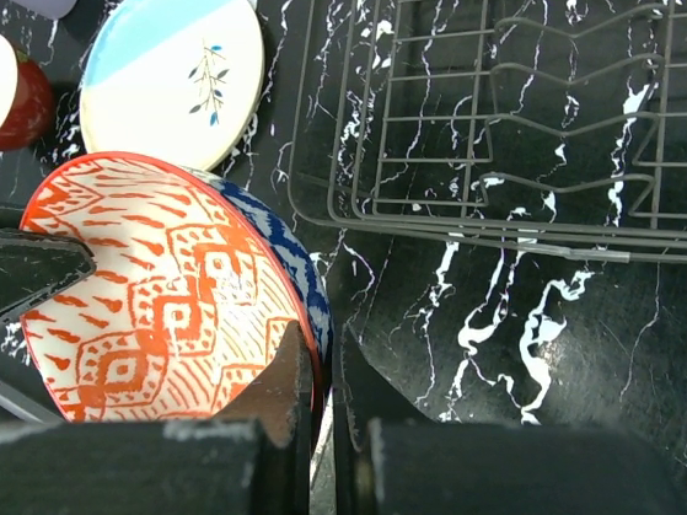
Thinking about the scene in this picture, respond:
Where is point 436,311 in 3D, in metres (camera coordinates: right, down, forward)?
(0.066, 0.039, 0.344)

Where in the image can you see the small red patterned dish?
(165, 305)

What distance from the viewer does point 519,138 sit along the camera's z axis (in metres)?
0.34

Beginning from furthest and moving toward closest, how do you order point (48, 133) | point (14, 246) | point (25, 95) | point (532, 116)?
1. point (48, 133)
2. point (25, 95)
3. point (532, 116)
4. point (14, 246)

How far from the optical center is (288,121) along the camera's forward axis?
405 millimetres

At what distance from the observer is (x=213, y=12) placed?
43.5 cm

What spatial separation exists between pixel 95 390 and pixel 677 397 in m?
0.32

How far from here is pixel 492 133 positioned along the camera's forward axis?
0.35 metres

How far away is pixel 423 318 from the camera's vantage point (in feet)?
1.14

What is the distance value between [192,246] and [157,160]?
4.2 cm

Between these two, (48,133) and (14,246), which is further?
(48,133)

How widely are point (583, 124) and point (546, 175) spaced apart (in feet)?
0.13

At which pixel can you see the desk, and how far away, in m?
(570, 328), 0.313 m

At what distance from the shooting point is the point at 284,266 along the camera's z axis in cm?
11.6

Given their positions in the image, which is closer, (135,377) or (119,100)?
(135,377)

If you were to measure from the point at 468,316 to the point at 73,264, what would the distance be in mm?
256

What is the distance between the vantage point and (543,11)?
1.126 feet

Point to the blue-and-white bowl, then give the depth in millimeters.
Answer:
(298, 258), 126 millimeters

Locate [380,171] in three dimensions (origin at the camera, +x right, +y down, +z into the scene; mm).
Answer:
(28, -65, 368)

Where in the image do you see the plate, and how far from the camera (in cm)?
(177,71), 44.5 cm

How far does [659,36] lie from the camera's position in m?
0.32
